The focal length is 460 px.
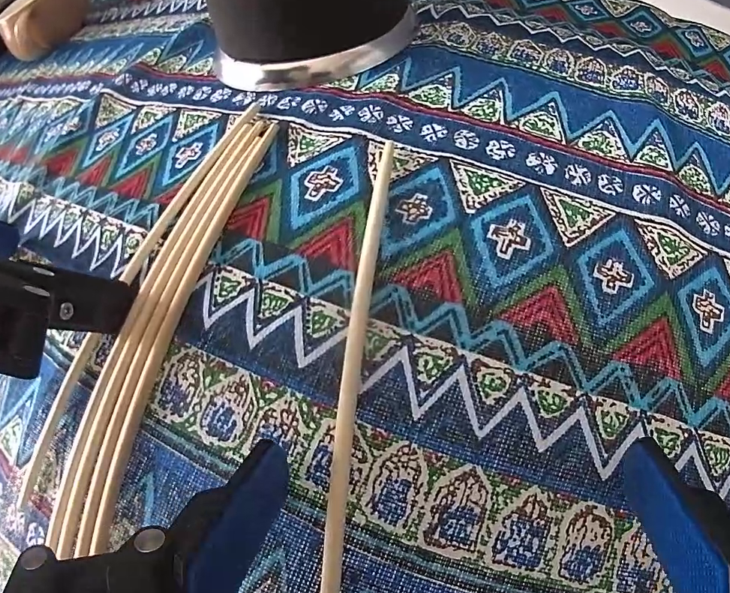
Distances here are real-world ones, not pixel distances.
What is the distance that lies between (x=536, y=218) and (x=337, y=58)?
0.126m

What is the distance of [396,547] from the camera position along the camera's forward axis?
0.106 meters

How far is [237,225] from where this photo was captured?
0.166 m

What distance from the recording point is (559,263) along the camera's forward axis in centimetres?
14.0

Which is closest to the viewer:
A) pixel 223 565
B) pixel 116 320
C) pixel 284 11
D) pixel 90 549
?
pixel 223 565

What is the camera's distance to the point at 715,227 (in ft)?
0.458

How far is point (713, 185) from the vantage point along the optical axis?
149 mm

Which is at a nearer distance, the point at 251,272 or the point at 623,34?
the point at 251,272

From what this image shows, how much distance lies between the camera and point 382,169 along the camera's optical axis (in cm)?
16.6

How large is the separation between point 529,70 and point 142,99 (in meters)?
0.211

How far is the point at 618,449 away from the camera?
10.7 centimetres

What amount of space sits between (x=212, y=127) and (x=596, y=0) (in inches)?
9.96

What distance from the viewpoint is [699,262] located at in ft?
0.436

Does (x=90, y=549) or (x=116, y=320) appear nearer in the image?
(x=90, y=549)

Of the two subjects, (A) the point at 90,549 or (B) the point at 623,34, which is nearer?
(A) the point at 90,549

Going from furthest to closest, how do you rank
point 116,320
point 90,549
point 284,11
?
point 284,11
point 116,320
point 90,549

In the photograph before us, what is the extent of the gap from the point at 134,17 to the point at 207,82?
20.0 cm

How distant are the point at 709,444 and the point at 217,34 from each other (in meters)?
0.275

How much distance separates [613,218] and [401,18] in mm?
153

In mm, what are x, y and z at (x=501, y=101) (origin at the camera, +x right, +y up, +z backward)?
(56, 86, -183)

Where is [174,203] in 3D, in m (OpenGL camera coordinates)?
(-0.078, 0.037, -0.173)

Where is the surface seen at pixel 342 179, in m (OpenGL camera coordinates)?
(-0.009, 0.043, -0.169)

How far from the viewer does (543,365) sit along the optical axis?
0.124 m
